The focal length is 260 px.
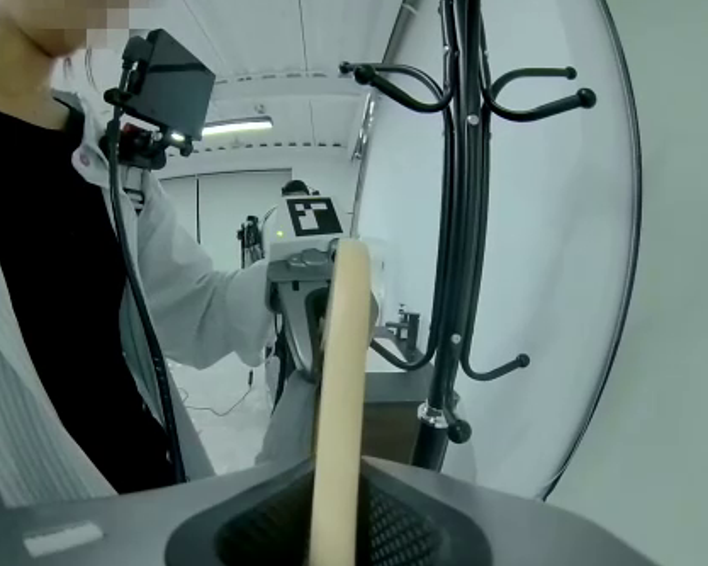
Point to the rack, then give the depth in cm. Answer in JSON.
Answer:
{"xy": [460, 157], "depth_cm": 27.8}

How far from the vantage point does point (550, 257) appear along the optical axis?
1.637ft

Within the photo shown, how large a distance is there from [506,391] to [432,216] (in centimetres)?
93.4

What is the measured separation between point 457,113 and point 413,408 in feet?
2.58

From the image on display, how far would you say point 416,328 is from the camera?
113.7 cm

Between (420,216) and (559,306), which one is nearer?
(559,306)

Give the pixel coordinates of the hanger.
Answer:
[340,412]

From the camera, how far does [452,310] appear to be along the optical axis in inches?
11.71

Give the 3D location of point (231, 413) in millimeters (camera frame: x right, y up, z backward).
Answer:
(-921, -948, -1627)

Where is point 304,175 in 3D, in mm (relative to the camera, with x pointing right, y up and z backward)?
(-814, 1825, -4268)

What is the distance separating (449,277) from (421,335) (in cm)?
90.6

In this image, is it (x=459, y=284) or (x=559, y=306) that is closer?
(x=459, y=284)

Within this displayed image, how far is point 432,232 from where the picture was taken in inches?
50.00

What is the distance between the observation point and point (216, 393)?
1.83 metres

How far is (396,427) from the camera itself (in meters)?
0.75

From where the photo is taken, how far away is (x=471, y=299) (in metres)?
0.29

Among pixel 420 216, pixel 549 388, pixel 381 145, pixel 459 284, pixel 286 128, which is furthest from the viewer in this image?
pixel 286 128

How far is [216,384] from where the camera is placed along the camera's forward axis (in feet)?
6.37

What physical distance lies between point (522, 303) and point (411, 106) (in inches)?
21.03
